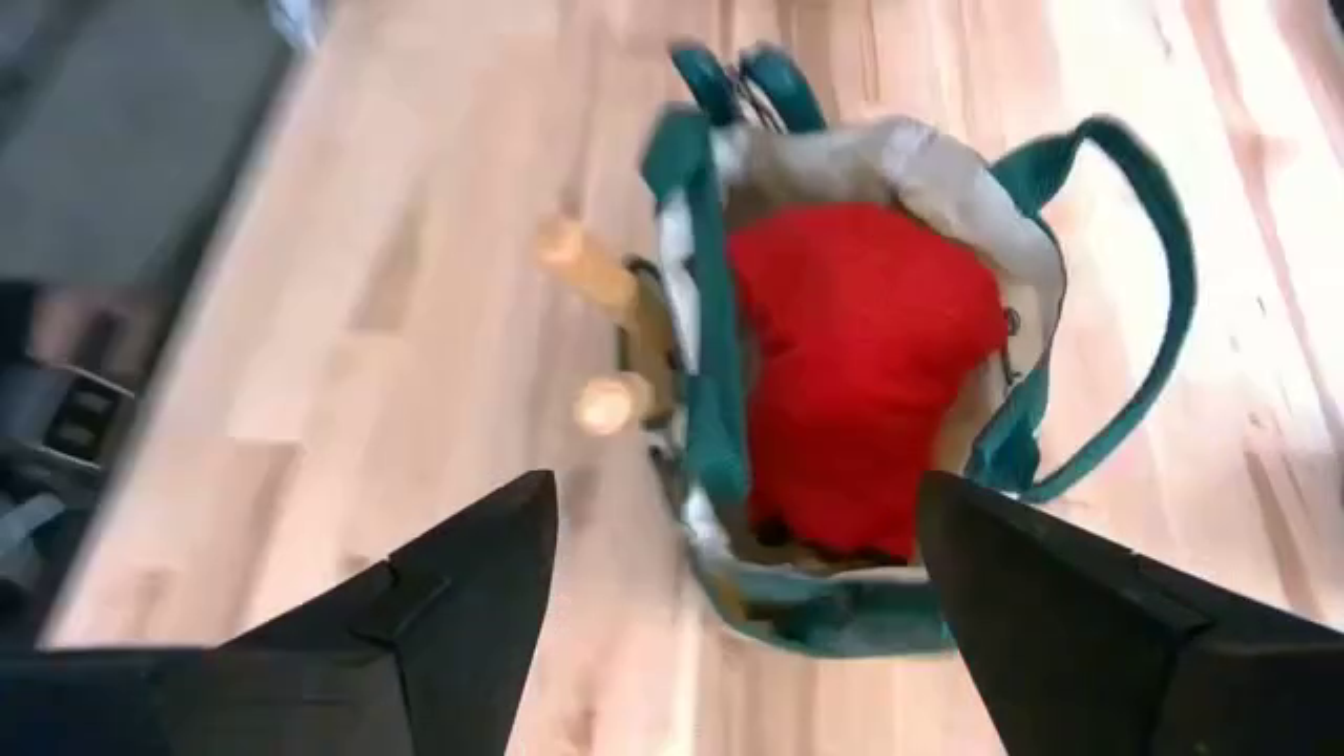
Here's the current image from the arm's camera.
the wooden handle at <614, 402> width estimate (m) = 0.015
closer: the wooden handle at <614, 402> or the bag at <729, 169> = wooden handle
